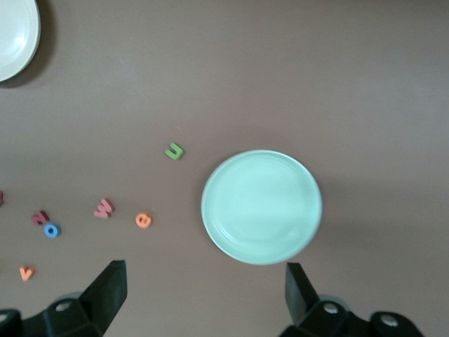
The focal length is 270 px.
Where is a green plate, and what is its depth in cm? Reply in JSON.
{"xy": [261, 206], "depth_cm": 47.2}
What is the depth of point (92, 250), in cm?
50.5
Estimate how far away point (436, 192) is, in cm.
45.9
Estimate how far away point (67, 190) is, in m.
0.488
